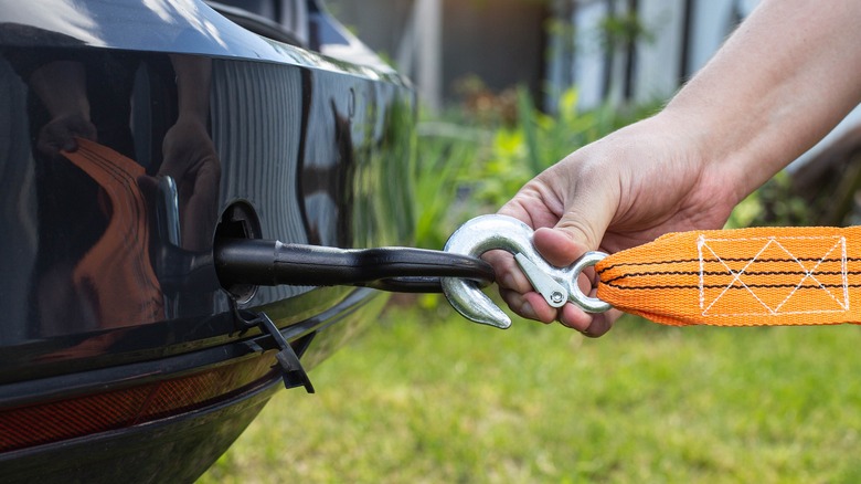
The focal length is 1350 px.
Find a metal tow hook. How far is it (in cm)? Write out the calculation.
Position in the image: (528, 261)
Edges: (446, 250), (609, 305)
Size in pixels = √((609 − 446)² + (305 − 250)²) = 172 px
True size ≈ 9.7 cm
Depth = focal length × true size ÷ size in pixels = 1350 × 9.7 ÷ 172 = 76.1 cm
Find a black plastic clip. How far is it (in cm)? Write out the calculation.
Position in the image: (283, 347)
Edges: (235, 307), (311, 392)
Size in pixels = √((311 − 235)² + (392 − 307)²) = 114 px
True size ≈ 5.9 cm
Depth = focal length × true size ÷ size in pixels = 1350 × 5.9 ÷ 114 = 69.9 cm
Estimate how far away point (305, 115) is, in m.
0.736
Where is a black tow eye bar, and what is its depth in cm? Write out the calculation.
Position in the image: (342, 265)
Edges: (216, 261), (492, 272)
Size in pixels = √((492 − 216)² + (272 − 261)²) = 276 px
True size ≈ 14.1 cm
Depth = focal length × true size ÷ size in pixels = 1350 × 14.1 ÷ 276 = 69.0 cm
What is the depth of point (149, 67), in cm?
64.7
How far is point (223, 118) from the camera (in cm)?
67.5
